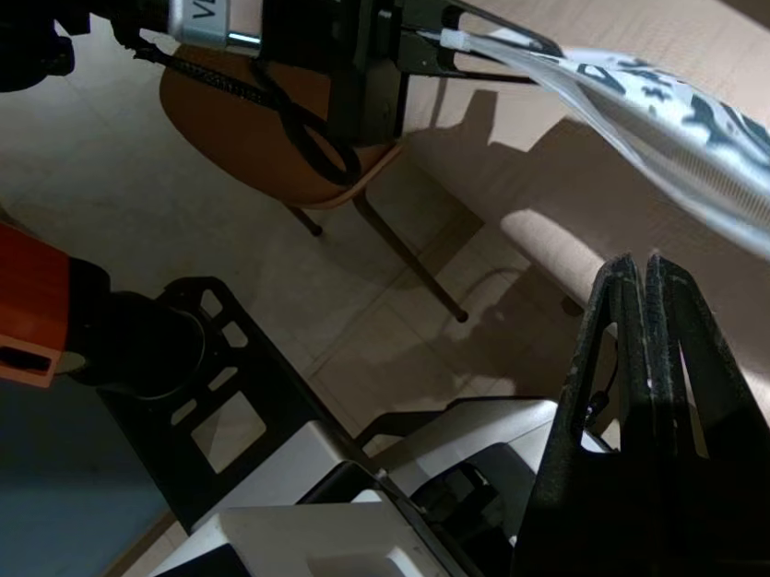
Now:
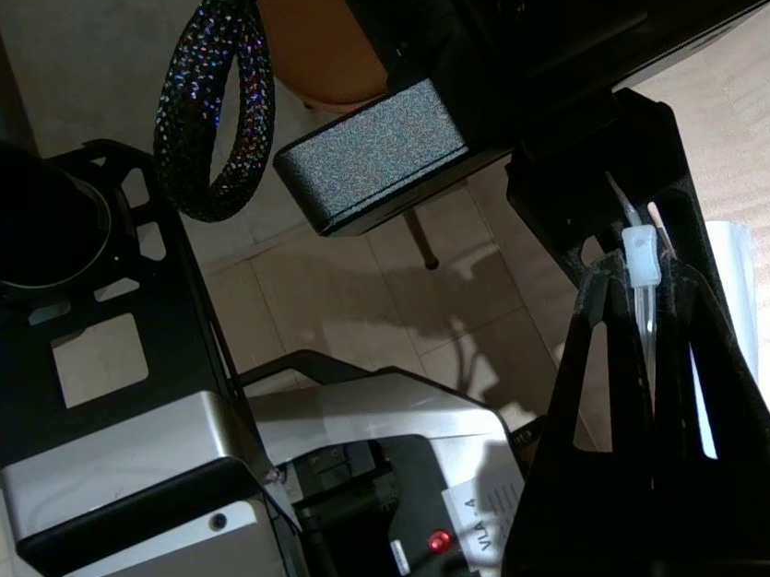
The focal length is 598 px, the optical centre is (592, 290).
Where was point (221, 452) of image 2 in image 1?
[338, 460]
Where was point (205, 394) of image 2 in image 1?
[311, 423]
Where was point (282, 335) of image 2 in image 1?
[363, 425]
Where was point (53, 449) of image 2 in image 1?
[220, 502]
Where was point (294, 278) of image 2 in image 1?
[356, 376]
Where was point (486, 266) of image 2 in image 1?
[508, 303]
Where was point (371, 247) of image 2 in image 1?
[408, 325]
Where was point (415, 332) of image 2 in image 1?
[470, 379]
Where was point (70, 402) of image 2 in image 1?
[218, 469]
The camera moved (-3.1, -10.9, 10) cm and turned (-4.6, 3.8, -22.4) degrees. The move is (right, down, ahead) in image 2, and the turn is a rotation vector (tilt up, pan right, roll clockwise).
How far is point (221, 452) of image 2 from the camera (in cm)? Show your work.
In image 1: (338, 460)
Lens distortion: small
With the camera's turn undone = (338, 460) rotated by (4.6, -3.8, 22.4) degrees = (256, 296)
Disparity in y = 296 - 452 = -156 px
Pixels from centre = 296 - 290 = 6 px
Depth = (focal length * move down - pixels from centre * move ahead) / disparity = (598 * (-10.9) - 6 * 10) / (-156) = (-6518.2 - 60) / (-156) = -6578.2 / (-156) = 42.2 cm
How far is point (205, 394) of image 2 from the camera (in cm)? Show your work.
In image 1: (311, 423)
Lens distortion: small
With the camera's turn undone = (311, 423) rotated by (4.6, -3.8, 22.4) degrees = (243, 251)
Disparity in y = 251 - 394 = -143 px
Pixels from centre = 251 - 290 = -39 px
Depth = (focal length * move down - pixels from centre * move ahead) / disparity = (598 * (-10.9) - (-39) * 10) / (-143) = (-6518.2 - (-390)) / (-143) = -6128.2 / (-143) = 42.9 cm
